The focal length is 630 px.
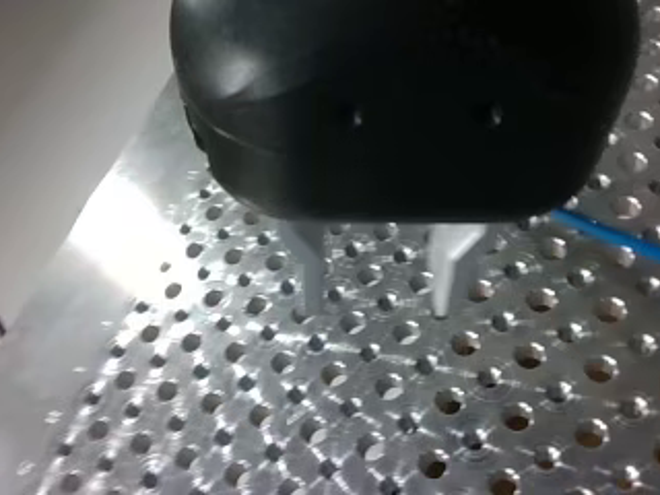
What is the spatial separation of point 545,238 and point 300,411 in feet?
0.336

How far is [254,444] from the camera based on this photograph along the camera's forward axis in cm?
20.6

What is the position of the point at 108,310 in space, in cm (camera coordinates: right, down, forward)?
(-9.2, 2.6, 26.2)

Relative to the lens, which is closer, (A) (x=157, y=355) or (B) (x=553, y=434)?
(B) (x=553, y=434)

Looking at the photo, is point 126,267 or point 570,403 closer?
point 570,403

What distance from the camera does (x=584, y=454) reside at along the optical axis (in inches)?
6.85

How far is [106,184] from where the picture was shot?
12.20 inches

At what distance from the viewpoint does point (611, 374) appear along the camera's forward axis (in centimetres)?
18.4

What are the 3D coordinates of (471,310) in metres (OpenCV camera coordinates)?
(0.047, 0.021, 0.208)

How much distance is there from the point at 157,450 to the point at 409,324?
0.319 feet

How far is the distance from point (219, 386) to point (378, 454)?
65 millimetres

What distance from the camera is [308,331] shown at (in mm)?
225

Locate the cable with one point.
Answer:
(652,252)

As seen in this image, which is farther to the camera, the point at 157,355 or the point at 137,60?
the point at 137,60

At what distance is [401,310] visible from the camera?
217mm

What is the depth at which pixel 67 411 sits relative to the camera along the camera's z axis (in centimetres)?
23.8

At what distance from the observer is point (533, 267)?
210mm
